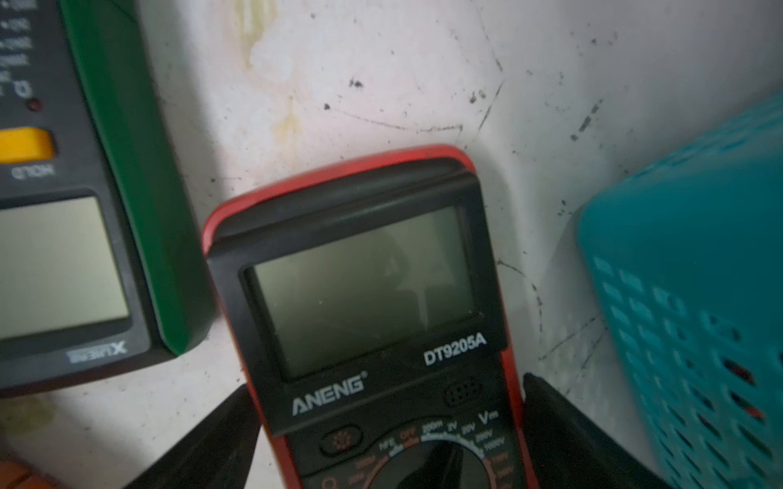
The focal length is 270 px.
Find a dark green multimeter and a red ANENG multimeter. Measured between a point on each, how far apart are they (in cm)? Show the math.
Dark green multimeter: pixel (107, 306), depth: about 8.3 cm
Red ANENG multimeter: pixel (343, 391), depth: about 8.0 cm
Difference across the image: about 7.5 cm
Depth difference = 8.3 - 8.0 = 0.3 cm
Distance = sqrt(difference across the image^2 + depth difference^2) = sqrt(7.5^2 + 0.3^2) = 7.5 cm
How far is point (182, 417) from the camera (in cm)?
11.5
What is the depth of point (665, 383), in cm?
9.6
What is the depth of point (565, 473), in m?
0.071
